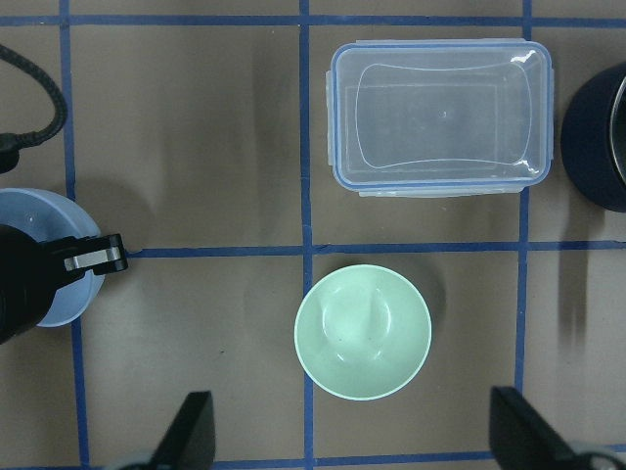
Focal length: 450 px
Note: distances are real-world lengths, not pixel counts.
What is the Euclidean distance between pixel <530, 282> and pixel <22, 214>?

53 cm

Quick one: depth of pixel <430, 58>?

40 cm

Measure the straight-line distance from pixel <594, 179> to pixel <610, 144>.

5 cm

